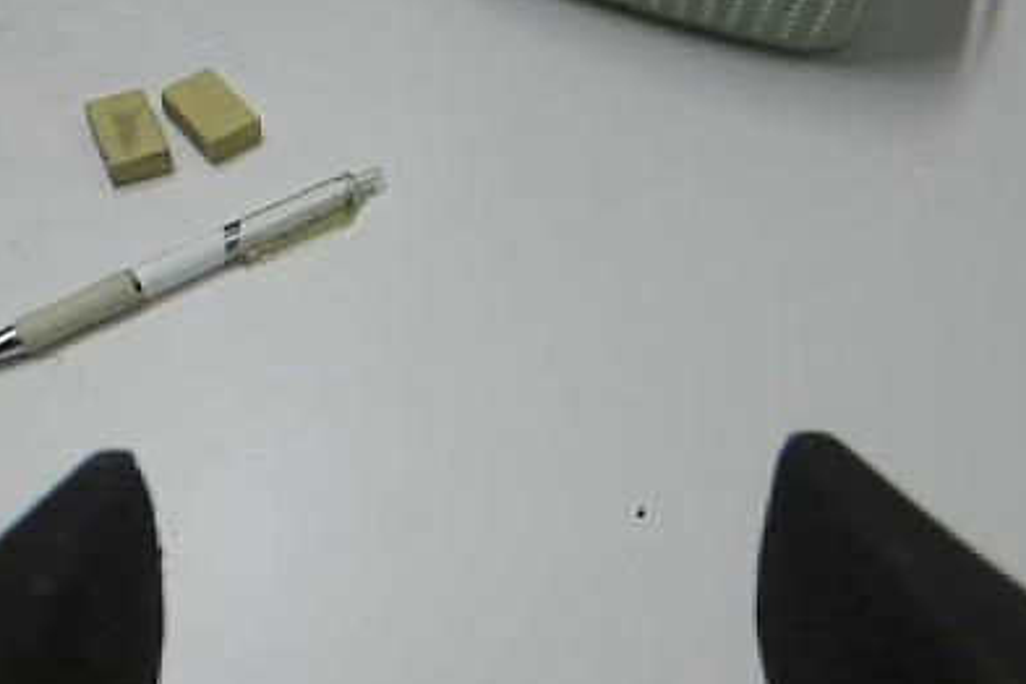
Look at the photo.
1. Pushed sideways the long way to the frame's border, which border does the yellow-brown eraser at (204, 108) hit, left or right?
right
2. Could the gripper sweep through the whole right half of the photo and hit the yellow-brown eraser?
no
